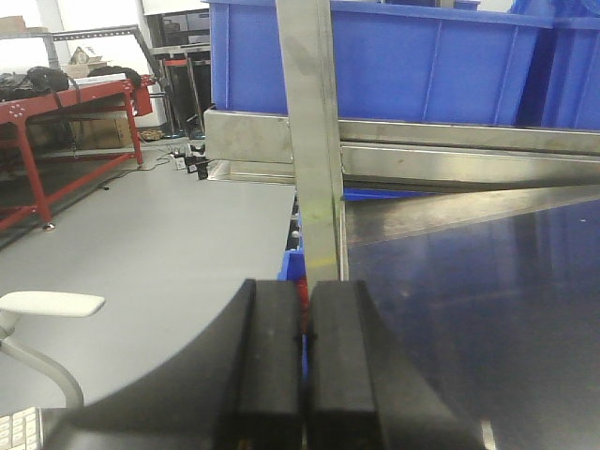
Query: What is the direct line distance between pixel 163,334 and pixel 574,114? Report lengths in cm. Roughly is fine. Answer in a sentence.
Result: The distance of pixel 163,334 from pixel 574,114 is about 153 cm.
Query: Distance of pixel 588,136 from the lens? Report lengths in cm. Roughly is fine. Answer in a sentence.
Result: From where the picture was taken, pixel 588,136 is about 63 cm away.
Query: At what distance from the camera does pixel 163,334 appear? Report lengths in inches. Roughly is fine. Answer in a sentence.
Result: From the viewpoint of this photo, pixel 163,334 is 69 in away.
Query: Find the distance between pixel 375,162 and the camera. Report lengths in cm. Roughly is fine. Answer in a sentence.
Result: Seen from the camera, pixel 375,162 lies at a depth of 62 cm.
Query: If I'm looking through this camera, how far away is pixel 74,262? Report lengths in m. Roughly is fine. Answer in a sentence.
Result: The range from the camera to pixel 74,262 is 2.47 m.
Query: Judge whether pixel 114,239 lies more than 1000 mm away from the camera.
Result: yes
